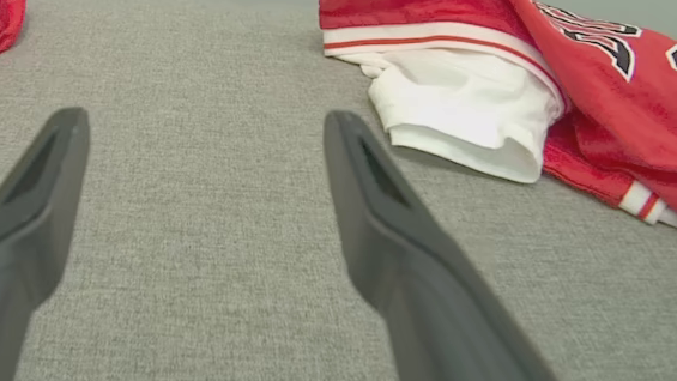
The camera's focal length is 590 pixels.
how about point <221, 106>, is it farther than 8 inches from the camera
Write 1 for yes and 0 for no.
1

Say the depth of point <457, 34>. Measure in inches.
Point <457, 34> sits about 13.8 inches away.

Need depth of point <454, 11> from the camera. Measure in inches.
Looks like 14.1 inches.

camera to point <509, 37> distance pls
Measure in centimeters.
It's about 34.1 centimeters away.

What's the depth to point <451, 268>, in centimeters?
About 8.0 centimeters.

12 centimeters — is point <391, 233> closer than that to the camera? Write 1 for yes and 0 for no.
1

